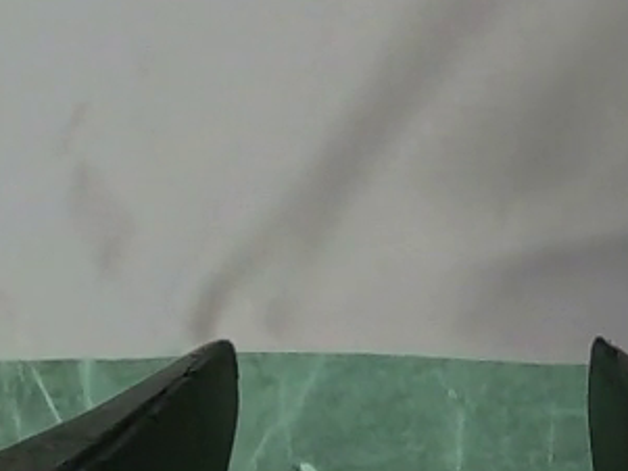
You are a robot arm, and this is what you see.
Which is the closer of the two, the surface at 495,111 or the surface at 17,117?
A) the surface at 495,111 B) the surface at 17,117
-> A
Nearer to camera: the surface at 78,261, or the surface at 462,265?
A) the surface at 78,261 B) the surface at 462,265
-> B
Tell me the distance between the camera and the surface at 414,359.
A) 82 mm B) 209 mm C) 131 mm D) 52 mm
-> B
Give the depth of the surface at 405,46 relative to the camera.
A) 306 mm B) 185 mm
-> B
